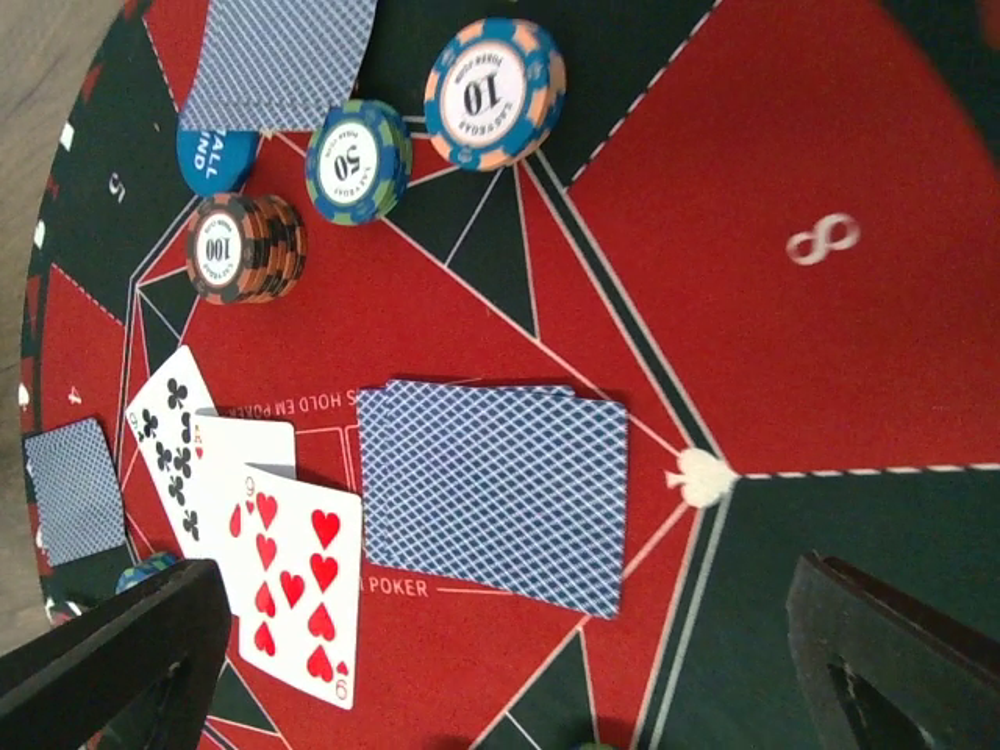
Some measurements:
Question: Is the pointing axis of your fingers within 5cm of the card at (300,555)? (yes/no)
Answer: no

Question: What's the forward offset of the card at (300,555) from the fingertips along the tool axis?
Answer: 10.9cm

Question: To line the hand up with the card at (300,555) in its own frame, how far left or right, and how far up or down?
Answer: left by 7.8cm and down by 9.0cm

